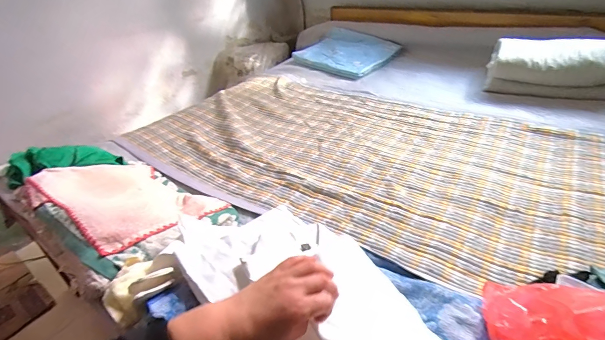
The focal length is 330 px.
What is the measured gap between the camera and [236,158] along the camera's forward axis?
113.0 centimetres

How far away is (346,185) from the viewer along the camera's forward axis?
94.7cm

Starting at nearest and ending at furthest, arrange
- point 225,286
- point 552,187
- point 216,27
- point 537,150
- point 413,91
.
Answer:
1. point 225,286
2. point 552,187
3. point 537,150
4. point 413,91
5. point 216,27

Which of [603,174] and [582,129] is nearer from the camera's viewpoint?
[603,174]

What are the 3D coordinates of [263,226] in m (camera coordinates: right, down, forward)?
(-0.076, 0.108, 0.636)

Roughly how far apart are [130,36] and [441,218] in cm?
161.1

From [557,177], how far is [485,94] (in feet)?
1.955

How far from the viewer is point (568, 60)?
1.214 metres

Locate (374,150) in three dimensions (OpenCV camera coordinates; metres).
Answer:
(0.237, -0.065, 1.088)

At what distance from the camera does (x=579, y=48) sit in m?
1.222

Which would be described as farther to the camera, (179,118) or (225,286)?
(179,118)

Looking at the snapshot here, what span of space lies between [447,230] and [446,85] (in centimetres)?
93.0

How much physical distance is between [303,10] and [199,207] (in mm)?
1971

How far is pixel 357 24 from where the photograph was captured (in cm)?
200.5

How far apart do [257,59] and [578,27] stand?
1602 mm

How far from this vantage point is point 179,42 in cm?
185.3

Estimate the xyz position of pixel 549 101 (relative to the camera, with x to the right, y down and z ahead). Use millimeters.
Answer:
(969, -270, 1302)

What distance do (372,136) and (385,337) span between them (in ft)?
2.635

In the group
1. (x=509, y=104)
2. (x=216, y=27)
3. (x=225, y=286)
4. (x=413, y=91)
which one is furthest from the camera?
(x=216, y=27)

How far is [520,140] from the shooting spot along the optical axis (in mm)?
1067

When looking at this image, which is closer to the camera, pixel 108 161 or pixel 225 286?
pixel 225 286

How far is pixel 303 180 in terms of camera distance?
3.213 ft

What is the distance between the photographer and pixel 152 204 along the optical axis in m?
0.785
